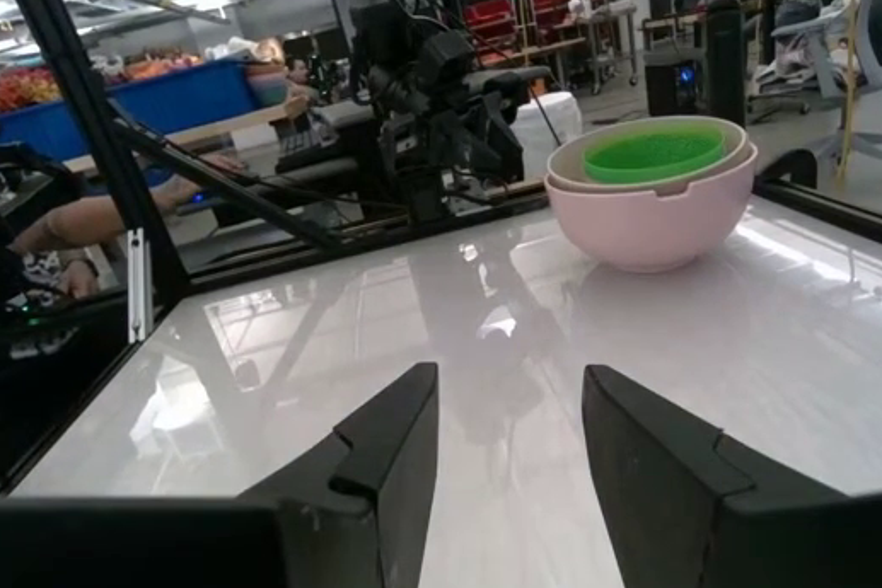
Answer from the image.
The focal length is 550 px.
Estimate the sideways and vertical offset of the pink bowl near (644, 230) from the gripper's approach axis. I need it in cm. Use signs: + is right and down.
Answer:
15, 6
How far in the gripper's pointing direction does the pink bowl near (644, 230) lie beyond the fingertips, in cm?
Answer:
36
